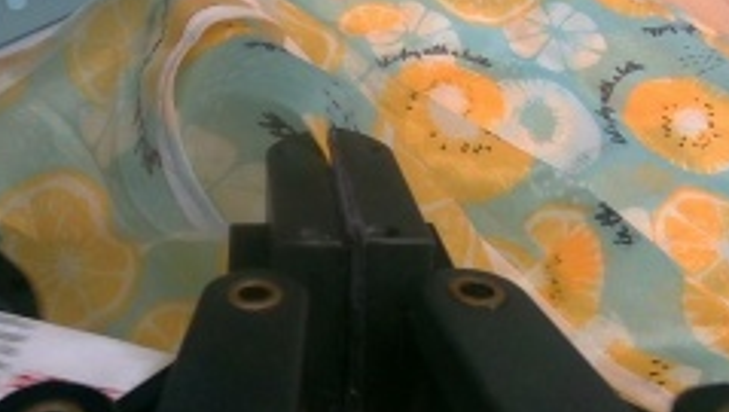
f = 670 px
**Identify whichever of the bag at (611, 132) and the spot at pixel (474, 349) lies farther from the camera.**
The bag at (611, 132).

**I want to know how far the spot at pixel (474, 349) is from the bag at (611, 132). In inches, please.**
8.9 inches.

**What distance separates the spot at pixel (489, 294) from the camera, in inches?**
3.0 inches.

